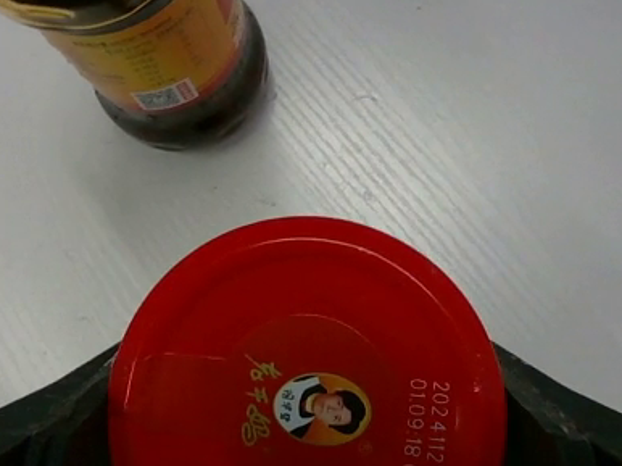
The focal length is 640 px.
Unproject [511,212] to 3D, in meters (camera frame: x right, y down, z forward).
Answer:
(0.075, -0.008, 0.239)

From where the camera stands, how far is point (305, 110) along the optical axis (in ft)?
0.825

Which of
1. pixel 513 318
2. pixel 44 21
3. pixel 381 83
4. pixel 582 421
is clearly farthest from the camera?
pixel 381 83

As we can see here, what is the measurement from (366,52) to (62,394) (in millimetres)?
193

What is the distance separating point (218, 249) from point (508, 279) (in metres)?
0.154

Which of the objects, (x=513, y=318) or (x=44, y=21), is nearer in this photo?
(x=44, y=21)

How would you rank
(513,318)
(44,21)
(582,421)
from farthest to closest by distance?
(513,318) > (44,21) > (582,421)

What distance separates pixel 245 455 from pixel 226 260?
0.106ft

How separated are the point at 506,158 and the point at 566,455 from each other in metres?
0.182

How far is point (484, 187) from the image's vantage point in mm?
242

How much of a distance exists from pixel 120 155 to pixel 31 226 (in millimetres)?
44

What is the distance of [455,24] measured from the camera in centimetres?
25.5

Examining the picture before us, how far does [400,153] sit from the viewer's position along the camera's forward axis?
0.246 metres

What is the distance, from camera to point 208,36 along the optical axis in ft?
0.613

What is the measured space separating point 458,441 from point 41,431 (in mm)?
60

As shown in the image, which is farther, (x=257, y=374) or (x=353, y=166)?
(x=353, y=166)

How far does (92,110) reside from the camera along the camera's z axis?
25.6cm

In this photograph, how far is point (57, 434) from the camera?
0.083 metres

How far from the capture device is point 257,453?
0.326 ft

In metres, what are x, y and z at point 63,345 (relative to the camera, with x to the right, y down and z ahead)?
(-0.094, 0.043, 0.238)

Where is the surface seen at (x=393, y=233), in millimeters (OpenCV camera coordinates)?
(31, 0, 240)

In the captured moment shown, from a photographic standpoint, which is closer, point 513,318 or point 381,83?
point 513,318

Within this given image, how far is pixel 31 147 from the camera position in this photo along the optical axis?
254 mm
